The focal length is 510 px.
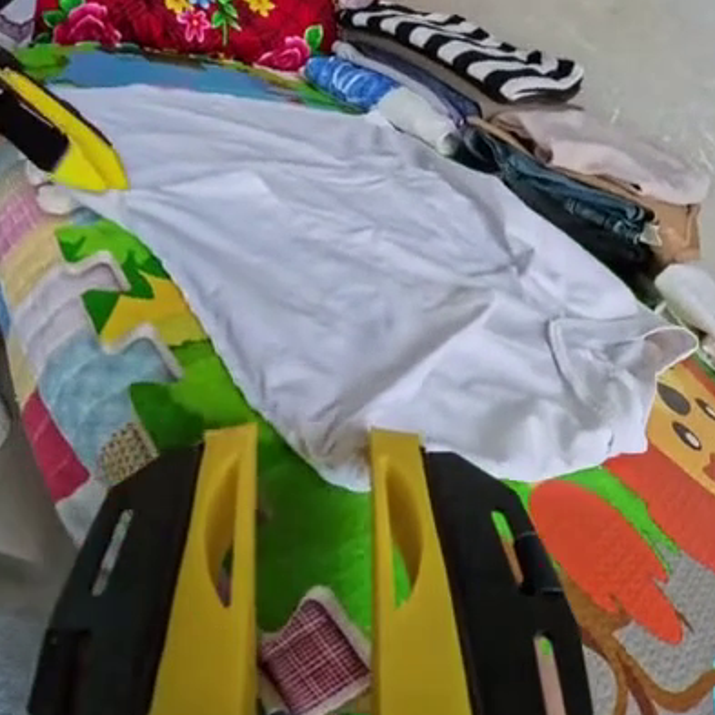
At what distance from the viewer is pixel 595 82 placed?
113.6 centimetres

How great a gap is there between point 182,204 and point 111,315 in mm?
158

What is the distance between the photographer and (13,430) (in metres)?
0.95

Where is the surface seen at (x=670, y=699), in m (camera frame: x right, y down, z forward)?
(0.174, 0.174, 0.207)

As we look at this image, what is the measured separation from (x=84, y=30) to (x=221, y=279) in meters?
0.98

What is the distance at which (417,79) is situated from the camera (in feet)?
3.50

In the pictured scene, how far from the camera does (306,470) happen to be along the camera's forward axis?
25.3 cm

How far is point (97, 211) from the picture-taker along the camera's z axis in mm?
387

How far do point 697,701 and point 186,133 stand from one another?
0.75m

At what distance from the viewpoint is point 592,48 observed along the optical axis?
111.7 cm

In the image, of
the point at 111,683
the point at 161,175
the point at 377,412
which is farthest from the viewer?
the point at 161,175

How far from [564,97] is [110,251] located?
1165mm

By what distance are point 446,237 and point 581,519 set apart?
374mm

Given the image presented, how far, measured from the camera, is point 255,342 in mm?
310

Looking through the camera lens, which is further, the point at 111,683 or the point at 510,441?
the point at 510,441

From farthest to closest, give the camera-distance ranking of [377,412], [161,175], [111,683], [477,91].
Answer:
1. [477,91]
2. [161,175]
3. [377,412]
4. [111,683]

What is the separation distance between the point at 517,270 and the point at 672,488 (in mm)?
303

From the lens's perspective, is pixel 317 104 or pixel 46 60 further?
pixel 317 104

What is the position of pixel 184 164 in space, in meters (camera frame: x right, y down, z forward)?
(-0.181, -0.212, 0.520)

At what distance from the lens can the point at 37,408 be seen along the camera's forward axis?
1.081 feet

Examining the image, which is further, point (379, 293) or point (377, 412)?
point (379, 293)

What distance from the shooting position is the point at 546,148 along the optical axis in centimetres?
83.6

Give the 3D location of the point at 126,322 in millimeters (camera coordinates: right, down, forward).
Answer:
(-146, -25, 308)
